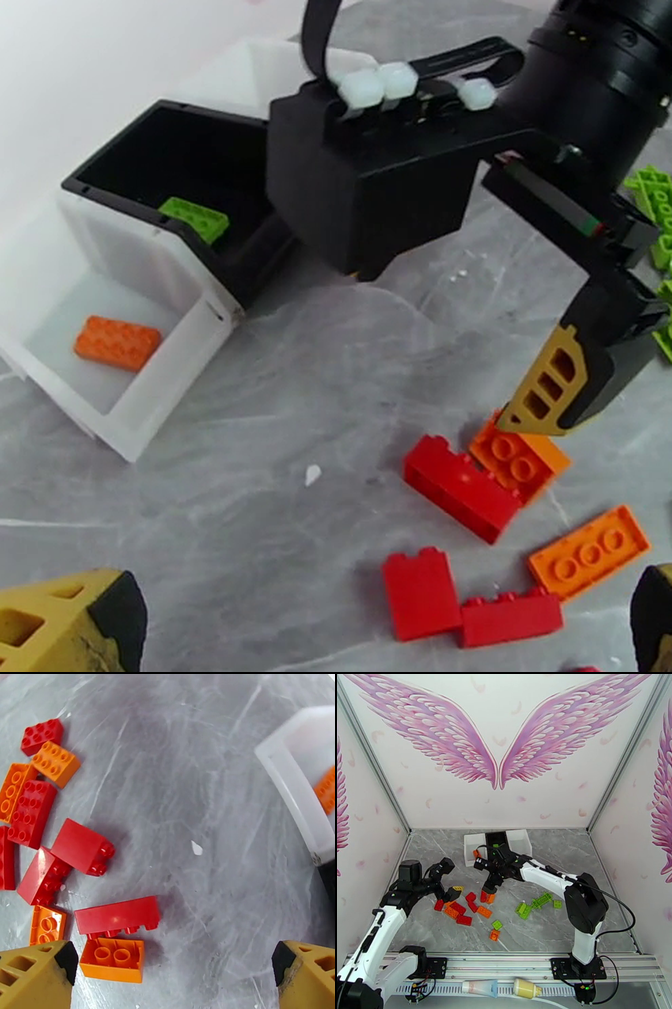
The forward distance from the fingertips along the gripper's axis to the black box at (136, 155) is thirty-eight centimetres.
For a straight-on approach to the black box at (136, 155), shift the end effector twenty-one centimetres left and two centimetres up.
